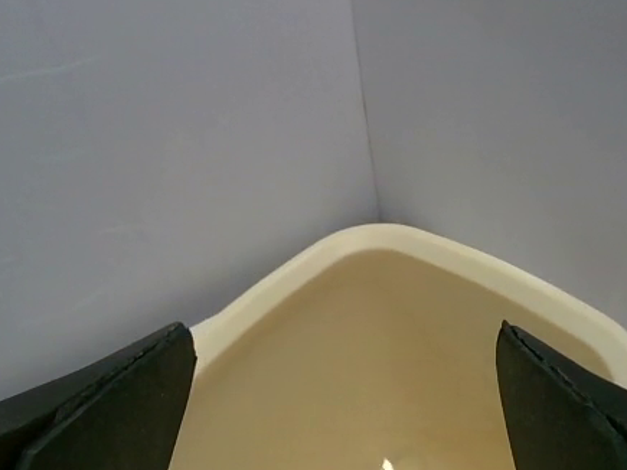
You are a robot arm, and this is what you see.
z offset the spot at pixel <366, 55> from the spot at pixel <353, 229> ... 0.31m.
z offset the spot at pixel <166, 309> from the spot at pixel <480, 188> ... 0.15m.
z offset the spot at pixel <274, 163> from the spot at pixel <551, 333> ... 0.41m.
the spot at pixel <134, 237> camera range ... 0.64m.
